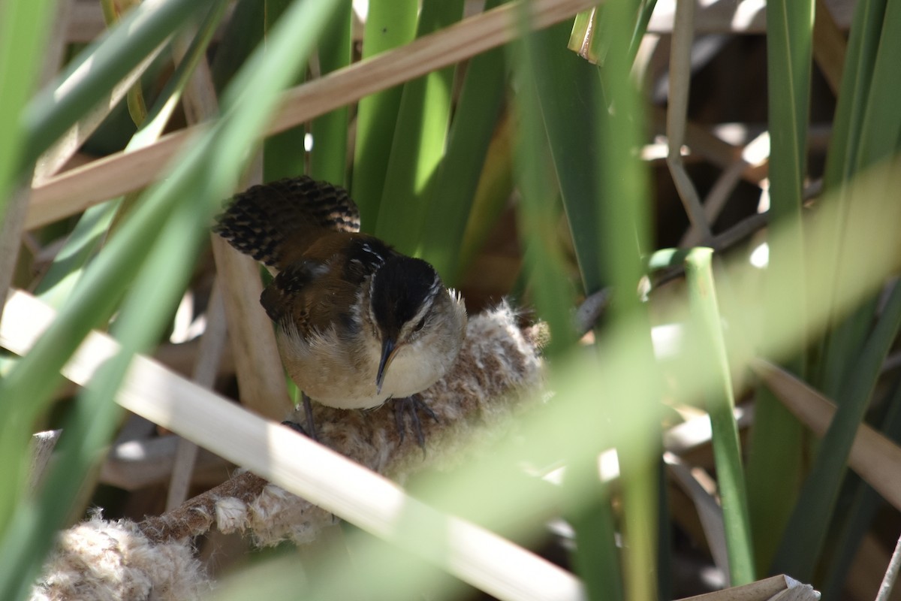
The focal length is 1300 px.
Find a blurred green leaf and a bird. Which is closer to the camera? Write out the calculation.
Blurred green leaf: pixel (720, 415), depth ≈ 32.9 cm
Bird: pixel (345, 300), depth ≈ 41.1 cm
Depths: 32.9 < 41.1
Closer to the camera: blurred green leaf
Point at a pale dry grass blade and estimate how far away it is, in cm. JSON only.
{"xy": [240, 291], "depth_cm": 40.7}
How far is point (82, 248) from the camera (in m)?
0.354
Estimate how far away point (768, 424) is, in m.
0.381
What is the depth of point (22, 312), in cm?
28.9
